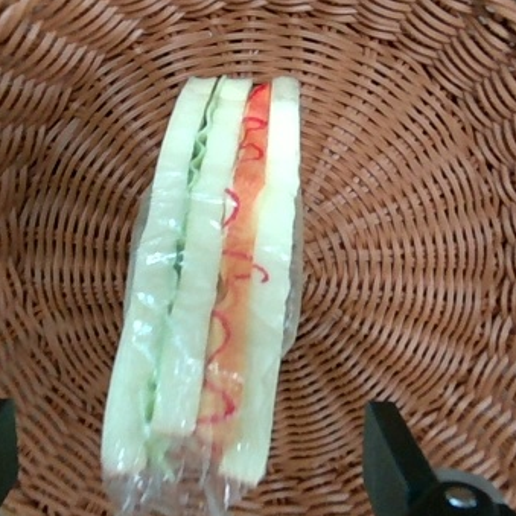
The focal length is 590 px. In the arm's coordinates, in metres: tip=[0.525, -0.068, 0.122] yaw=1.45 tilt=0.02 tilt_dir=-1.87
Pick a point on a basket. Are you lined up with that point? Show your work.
Basket: at (475, 178)
Going straight down, the gripper lands at: (194, 410)
Gap right in the image: about 0.113 m
Gap up in the image: about 0.054 m
Image right, in the arm's axes = (cos(yaw), sin(yaw)) = (cos(1.45), sin(1.45)) = (0.121, 0.993)
Image up, in the arm's axes = (-sin(yaw), cos(yaw)) = (-0.993, 0.121)
Move = gap right * image right + gap up * image up = 0.113 * (0.121, 0.993) + 0.054 * (-0.993, 0.121) = (-0.040, 0.119) m
Target = tip + move = (0.525, -0.068) + (-0.040, 0.119) = (0.485, 0.051) m
Length of the move = sqrt((-0.040)^2 + 0.119^2) = 0.126 m
Lined up (within 0.02 m)? 0.126 >= 0.02, so no
